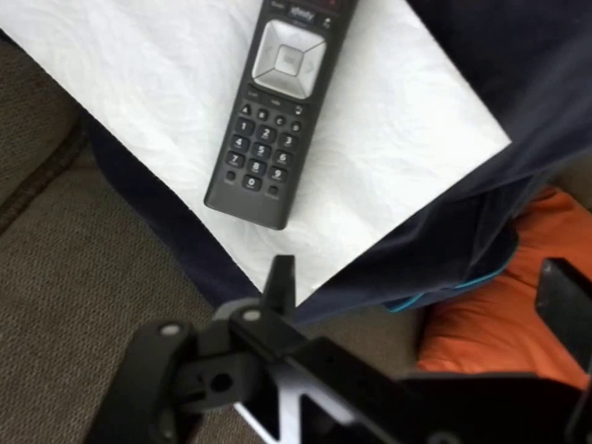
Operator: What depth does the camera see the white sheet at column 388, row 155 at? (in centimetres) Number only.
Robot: 27.4
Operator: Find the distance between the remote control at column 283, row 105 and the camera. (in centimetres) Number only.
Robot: 24.8
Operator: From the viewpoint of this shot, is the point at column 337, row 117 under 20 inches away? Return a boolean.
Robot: True
